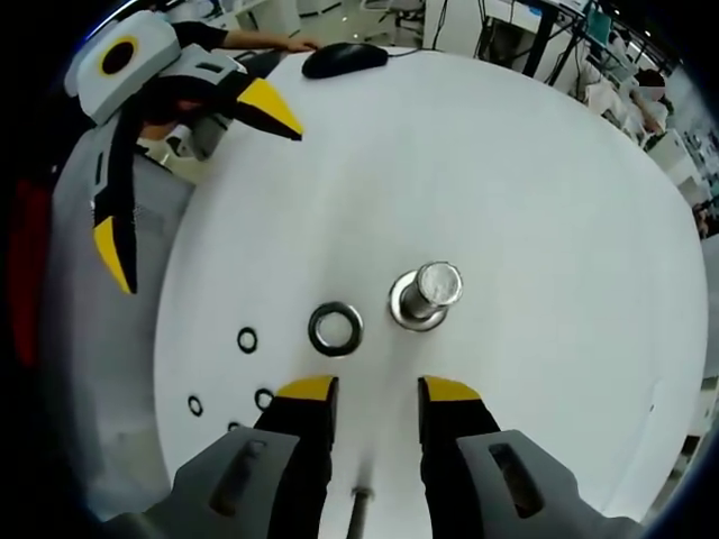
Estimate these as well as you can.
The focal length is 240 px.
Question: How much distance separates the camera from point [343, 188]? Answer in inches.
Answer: About 6.8 inches

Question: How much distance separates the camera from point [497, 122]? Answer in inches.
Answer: About 7.2 inches

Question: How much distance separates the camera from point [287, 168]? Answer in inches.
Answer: About 7.2 inches

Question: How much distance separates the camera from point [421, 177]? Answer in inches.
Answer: About 6.7 inches

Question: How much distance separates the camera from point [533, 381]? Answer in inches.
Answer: About 5.0 inches

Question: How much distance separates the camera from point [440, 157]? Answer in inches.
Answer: About 6.8 inches

